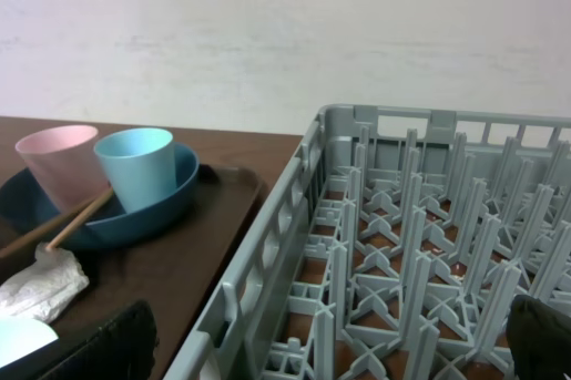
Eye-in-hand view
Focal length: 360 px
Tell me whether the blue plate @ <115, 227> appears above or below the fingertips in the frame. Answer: In the frame, the blue plate @ <115, 227> is above the fingertips.
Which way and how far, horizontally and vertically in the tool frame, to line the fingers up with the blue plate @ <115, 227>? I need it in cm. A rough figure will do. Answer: In the gripper's frame, pointing the fingers straight at the blue plate @ <115, 227> calls for a shift of 20 cm left and 9 cm down.
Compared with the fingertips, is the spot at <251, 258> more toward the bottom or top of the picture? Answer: The spot at <251, 258> is closer to the top edge than the fingertips.
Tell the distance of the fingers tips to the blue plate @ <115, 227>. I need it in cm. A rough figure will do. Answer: The fingertips are 31 cm from the blue plate @ <115, 227>.
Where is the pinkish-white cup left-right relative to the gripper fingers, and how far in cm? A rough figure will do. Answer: Close to 26 cm left.
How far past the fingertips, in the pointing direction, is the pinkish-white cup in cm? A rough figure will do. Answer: It's 26 cm.
